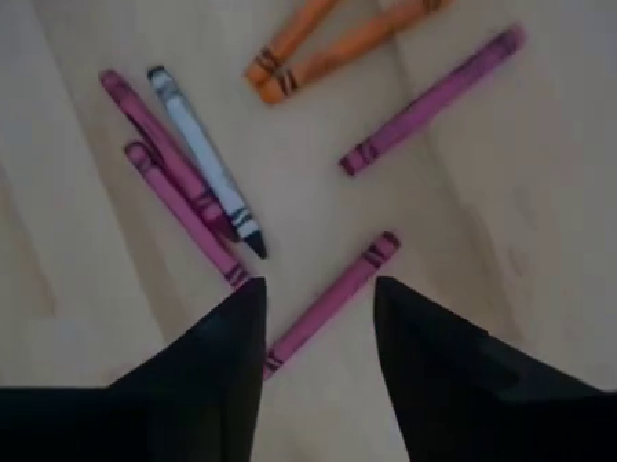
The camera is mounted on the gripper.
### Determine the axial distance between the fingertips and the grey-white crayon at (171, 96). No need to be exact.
96 mm

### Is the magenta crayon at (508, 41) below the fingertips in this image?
No

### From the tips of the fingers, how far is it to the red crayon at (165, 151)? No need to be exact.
109 mm

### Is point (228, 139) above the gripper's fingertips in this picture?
Yes

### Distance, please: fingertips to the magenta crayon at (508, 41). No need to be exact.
120 mm

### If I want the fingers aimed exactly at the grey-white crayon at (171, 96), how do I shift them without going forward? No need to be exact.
Left by 55 mm; up by 37 mm

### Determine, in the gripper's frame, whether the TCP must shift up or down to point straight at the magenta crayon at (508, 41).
Up

